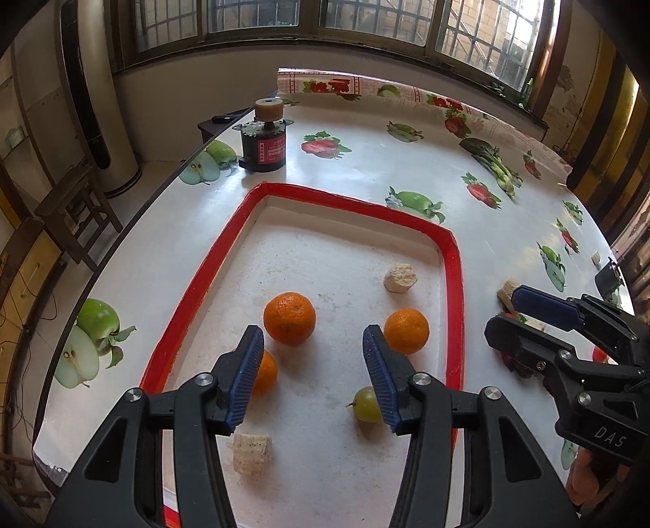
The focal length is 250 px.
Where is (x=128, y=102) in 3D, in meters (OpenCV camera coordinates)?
(-1.306, -1.173, 1.125)

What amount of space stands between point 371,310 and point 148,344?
0.186m

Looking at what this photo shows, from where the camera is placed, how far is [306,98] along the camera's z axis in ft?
1.441

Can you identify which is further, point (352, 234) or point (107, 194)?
point (107, 194)

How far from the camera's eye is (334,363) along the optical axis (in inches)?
6.74

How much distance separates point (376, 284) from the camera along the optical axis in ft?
0.694

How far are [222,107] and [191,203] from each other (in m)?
1.354

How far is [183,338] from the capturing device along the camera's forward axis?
159 millimetres

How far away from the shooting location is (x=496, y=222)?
11.26 inches

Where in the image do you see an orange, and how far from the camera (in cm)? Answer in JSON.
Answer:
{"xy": [289, 318], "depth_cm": 15.8}

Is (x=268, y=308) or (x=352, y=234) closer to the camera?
(x=268, y=308)

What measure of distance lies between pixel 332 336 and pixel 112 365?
186mm

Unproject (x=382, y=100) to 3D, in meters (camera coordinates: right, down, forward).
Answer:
(0.144, -0.339, 0.417)

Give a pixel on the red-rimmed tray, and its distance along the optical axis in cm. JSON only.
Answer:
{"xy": [454, 284], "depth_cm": 19.4}

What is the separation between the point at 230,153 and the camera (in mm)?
304

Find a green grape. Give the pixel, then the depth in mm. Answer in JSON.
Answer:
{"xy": [364, 404], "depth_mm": 136}

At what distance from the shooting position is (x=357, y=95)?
1.383 ft

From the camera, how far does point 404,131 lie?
0.423m

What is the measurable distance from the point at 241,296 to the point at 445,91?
1.320 metres

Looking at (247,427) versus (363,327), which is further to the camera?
(363,327)
